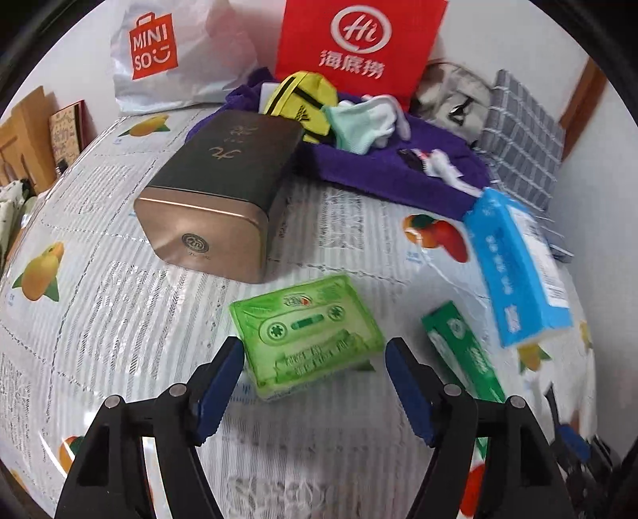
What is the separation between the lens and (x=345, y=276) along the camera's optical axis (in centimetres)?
15.0

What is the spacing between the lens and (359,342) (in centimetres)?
12.6

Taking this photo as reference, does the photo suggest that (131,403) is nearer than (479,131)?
Yes

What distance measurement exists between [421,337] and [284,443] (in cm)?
11.7

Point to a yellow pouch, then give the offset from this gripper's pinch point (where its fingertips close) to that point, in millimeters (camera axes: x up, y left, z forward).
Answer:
(299,100), offset (232, 17, 91)

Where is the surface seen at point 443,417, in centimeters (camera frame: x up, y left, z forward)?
(-4.5, -4.2, 6.2)

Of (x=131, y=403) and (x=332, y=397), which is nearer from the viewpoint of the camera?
(x=131, y=403)

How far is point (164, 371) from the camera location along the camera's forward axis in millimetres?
118

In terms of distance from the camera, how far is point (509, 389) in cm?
15.1

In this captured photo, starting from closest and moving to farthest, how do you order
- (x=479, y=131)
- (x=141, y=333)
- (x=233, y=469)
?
(x=233, y=469) → (x=141, y=333) → (x=479, y=131)

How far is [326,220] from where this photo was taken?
20.1 cm

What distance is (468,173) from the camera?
27.6 cm

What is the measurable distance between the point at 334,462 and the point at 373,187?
0.222 metres

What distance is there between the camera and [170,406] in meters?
0.062

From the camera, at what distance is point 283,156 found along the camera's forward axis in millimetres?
139

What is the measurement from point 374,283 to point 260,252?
9.0 cm

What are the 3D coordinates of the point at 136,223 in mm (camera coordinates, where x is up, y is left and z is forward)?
(46, 151, 164)

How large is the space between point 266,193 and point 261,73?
325mm
